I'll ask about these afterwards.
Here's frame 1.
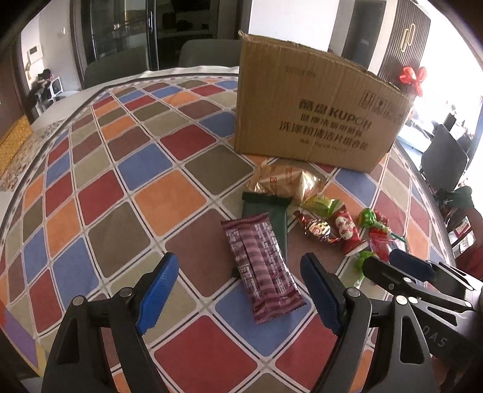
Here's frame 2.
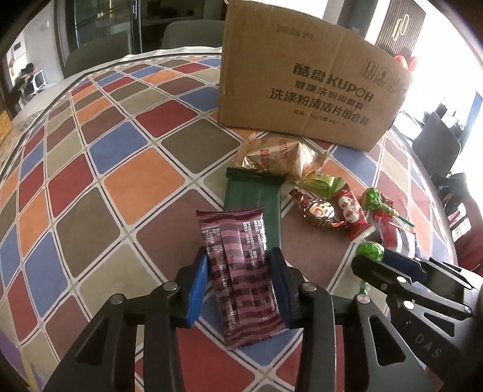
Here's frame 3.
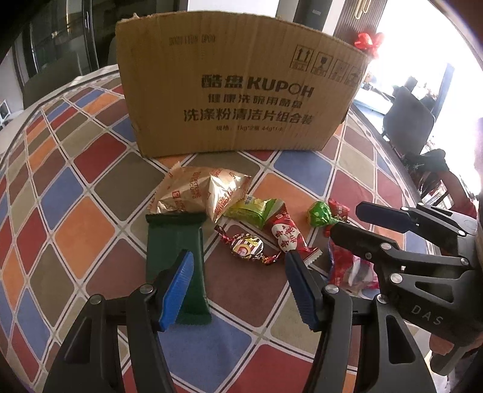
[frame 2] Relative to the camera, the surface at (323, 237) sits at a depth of 153mm.
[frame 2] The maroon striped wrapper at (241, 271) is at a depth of 110mm.
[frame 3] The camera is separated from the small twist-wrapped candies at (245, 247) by 140mm.
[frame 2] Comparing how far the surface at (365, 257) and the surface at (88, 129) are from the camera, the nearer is the surface at (365, 257).
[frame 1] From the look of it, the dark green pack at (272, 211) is 189mm from the camera.
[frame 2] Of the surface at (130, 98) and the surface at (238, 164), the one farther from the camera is the surface at (130, 98).
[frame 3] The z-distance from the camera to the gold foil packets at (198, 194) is 139mm.
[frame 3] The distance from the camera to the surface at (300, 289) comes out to 84mm.
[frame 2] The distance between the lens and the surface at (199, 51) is 414mm.
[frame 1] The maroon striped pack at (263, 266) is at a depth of 149mm.
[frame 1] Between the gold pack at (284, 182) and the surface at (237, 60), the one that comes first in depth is the gold pack at (284, 182).
